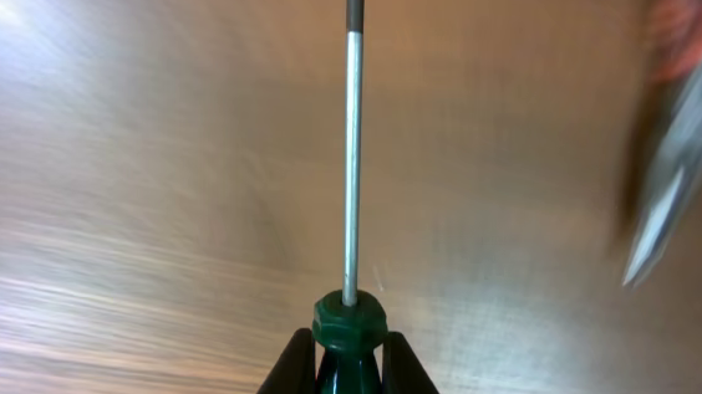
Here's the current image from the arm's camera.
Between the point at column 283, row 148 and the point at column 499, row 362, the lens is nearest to the point at column 283, row 148.
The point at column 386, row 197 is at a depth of 14.4 centimeters.
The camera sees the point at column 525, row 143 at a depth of 14.1 centimeters.
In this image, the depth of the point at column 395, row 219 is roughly 14.6 centimeters.
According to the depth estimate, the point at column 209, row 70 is 13.3 centimeters from the camera.
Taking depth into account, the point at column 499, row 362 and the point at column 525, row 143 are 8.8 centimeters apart.
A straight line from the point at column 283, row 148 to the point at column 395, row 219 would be 4.7 centimeters long.
